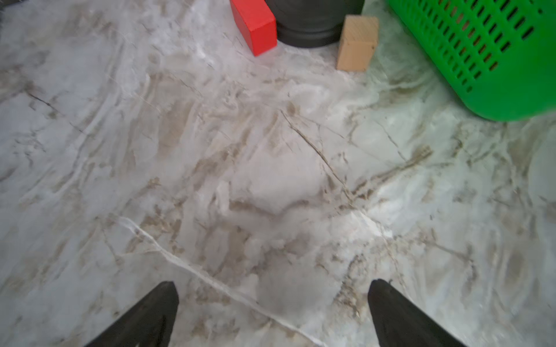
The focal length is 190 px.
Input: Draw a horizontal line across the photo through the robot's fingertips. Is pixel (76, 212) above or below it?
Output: above
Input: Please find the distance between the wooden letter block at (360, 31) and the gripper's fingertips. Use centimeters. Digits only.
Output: 20.1
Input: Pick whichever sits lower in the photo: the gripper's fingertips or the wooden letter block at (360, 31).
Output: the gripper's fingertips
